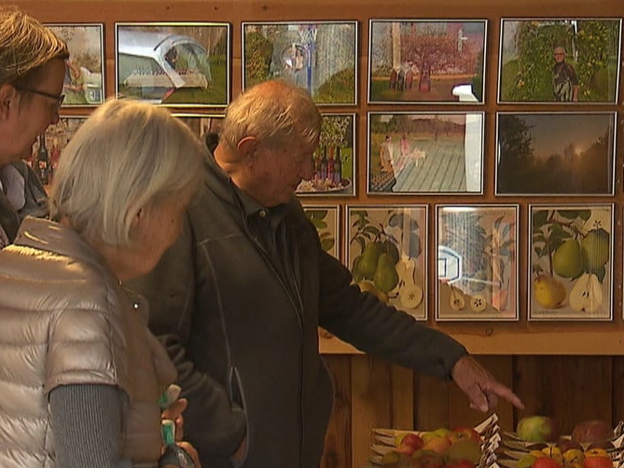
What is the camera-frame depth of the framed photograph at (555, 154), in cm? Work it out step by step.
Edge pixels: (496, 154), (613, 154)
Physical size parallel to the image plane: about 38.3 cm
Size in the image = 613 - 496 = 117 px
Focal length: about 1560 px
Distance from the camera = focal length * physical size / size in the image = 1560 * 38.3 / 117 = 510.7 cm
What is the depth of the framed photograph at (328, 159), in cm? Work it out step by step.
Edge pixels: (327, 114), (327, 195)
Physical size parallel to the image plane: about 27.1 cm
Size in the image = 195 - 114 = 81 px
Distance from the camera = focal length * physical size / size in the image = 1560 * 27.1 / 81 = 521.9 cm
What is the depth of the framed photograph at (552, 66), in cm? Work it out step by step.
Edge pixels: (500, 60), (619, 60)
Physical size parallel to the image plane: about 38.5 cm
Size in the image = 619 - 500 = 119 px
Distance from the camera = focal length * physical size / size in the image = 1560 * 38.5 / 119 = 504.7 cm
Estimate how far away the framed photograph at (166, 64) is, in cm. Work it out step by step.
Edge pixels: (115, 64), (230, 64)
Physical size parallel to the image plane: about 38.1 cm
Size in the image = 230 - 115 = 115 px
Distance from the camera = focal length * physical size / size in the image = 1560 * 38.1 / 115 = 516.8 cm
